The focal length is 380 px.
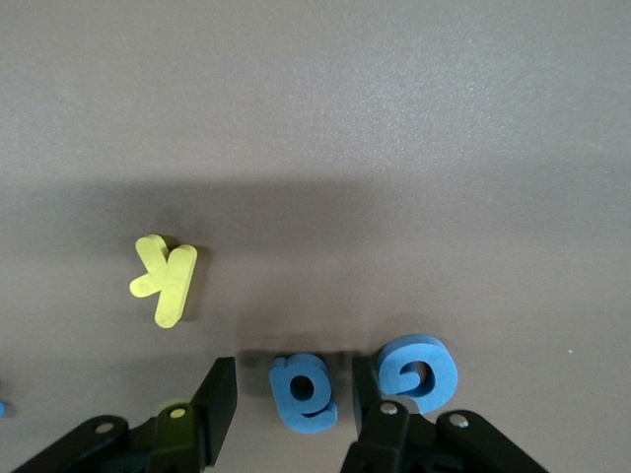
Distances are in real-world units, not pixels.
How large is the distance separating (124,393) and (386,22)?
7.12 inches

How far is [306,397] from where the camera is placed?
15.7 cm

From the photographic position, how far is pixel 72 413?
164 mm

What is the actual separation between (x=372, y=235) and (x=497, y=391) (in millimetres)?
87

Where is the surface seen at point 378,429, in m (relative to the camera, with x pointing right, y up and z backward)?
(0.017, -0.053, -0.105)

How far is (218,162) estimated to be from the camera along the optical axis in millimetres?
143

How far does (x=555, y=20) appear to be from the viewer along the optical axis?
0.433 feet

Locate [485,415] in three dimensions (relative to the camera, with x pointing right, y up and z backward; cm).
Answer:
(7.2, -7.6, -16.2)

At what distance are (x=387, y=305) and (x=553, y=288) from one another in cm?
6.6

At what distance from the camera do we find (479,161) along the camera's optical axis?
0.142m

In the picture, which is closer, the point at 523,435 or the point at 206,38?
the point at 206,38

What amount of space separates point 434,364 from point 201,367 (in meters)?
0.095

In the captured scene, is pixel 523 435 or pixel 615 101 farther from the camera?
pixel 523 435

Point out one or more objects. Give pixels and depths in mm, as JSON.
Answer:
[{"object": "blue letter", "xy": [307, 393], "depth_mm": 159}]

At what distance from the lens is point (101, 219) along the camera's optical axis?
14.8 centimetres

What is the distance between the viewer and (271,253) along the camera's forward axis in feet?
0.491

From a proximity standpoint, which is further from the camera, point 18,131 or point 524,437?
point 524,437

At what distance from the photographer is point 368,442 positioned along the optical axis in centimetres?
9.4
